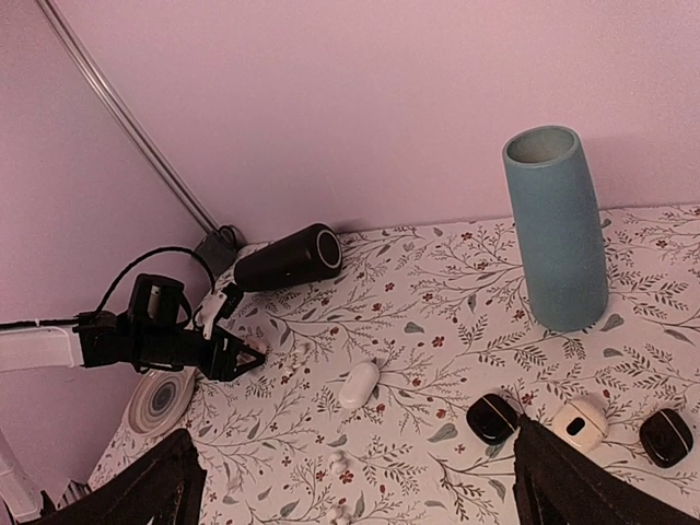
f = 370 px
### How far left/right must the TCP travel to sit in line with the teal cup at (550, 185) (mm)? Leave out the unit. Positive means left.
-158

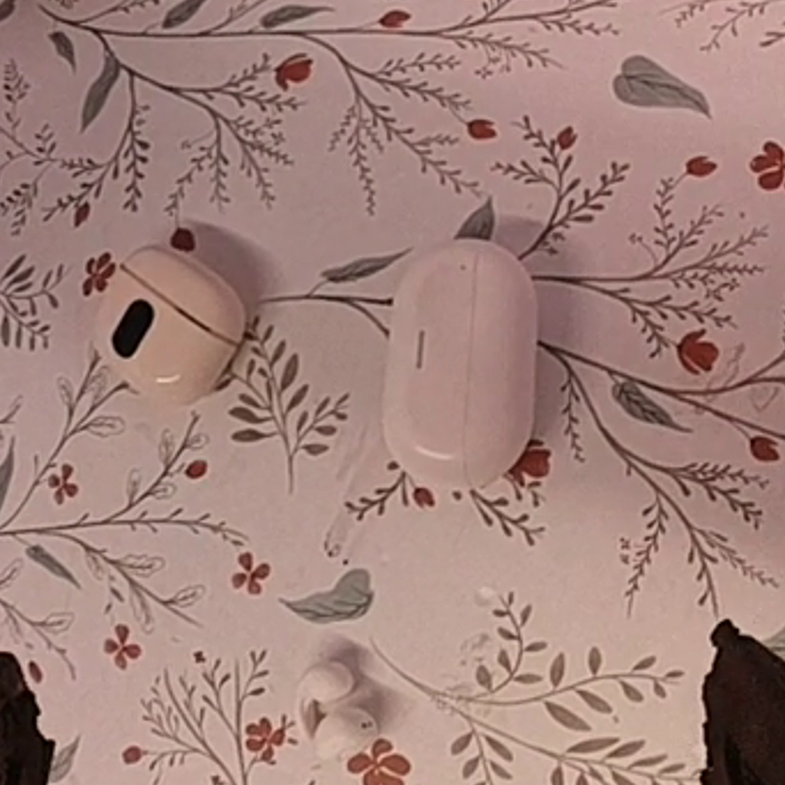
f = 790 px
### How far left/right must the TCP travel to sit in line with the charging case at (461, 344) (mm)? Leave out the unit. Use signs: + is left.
-25

